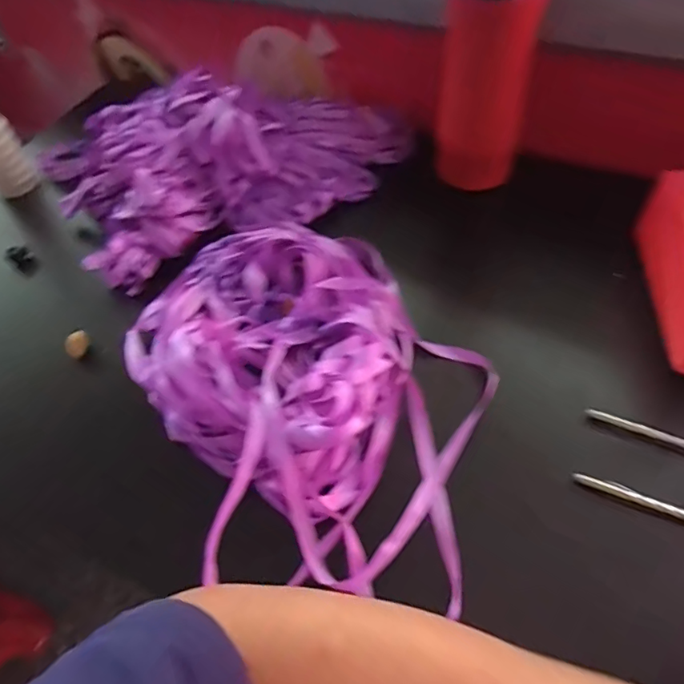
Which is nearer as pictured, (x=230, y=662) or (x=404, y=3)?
(x=230, y=662)

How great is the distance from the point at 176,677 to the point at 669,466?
0.998ft

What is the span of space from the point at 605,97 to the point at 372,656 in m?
0.501

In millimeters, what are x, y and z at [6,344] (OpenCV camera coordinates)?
(-531, 3, 850)

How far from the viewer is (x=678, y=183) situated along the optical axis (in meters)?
0.404

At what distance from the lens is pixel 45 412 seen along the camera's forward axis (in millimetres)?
1015

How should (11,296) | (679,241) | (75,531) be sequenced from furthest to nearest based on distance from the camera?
(75,531), (11,296), (679,241)

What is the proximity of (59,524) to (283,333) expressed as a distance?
1042mm

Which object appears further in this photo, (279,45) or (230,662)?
(279,45)

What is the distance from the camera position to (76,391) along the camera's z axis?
3.385 feet

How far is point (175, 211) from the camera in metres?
0.486

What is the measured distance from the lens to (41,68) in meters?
0.911

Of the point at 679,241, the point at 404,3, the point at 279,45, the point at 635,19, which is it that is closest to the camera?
the point at 679,241

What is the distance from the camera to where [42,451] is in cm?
106.8

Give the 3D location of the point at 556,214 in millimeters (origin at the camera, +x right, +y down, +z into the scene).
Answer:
(207, -124, 520)

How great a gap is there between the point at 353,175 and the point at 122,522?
108.8 centimetres

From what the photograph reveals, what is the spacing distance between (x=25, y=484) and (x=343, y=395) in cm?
100.9

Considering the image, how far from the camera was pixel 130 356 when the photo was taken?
0.390 metres

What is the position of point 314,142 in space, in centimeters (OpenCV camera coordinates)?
(-2.8, -20.0, 54.1)

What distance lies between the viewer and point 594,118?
0.503 metres

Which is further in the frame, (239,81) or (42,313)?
(42,313)

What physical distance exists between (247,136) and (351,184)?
10.6 centimetres

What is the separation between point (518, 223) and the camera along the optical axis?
53.7cm
